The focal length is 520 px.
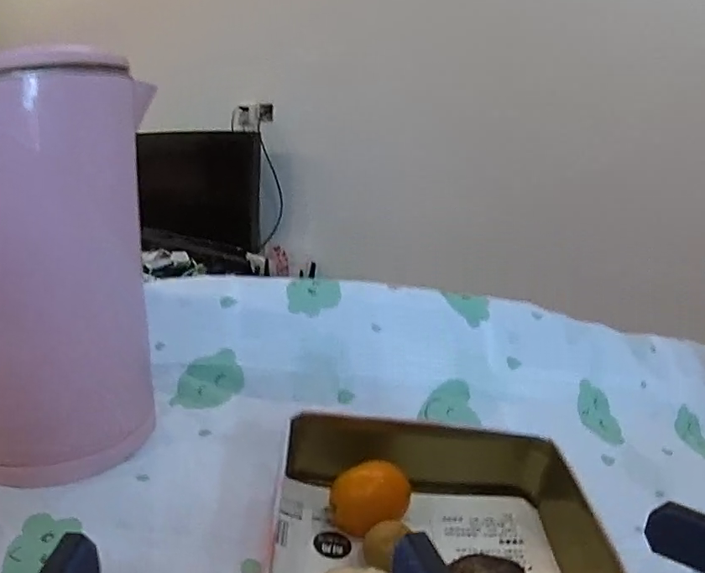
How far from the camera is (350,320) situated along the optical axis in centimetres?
40.1

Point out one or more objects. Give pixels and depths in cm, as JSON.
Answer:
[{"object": "tin", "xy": [426, 434], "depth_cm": 26.1}]

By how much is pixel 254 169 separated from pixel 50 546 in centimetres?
162.2

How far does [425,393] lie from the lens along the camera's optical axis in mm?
378

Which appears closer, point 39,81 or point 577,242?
point 39,81

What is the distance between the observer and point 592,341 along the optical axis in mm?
437

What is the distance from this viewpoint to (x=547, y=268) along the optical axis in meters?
1.376

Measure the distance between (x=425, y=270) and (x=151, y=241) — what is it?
3.767ft

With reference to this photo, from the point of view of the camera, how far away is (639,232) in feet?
4.000

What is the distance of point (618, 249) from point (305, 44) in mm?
1175

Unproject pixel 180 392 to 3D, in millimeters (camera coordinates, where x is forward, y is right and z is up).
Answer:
(336, -119, -72)

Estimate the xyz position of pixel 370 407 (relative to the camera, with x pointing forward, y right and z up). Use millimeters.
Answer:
(358, 14, -85)

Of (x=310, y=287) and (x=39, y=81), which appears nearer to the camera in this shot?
(x=39, y=81)

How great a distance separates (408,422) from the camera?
0.848 feet

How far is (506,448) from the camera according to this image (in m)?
0.265

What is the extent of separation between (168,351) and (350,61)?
4.816 feet

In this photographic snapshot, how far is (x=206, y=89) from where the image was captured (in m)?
1.926

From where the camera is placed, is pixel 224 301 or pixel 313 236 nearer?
pixel 224 301
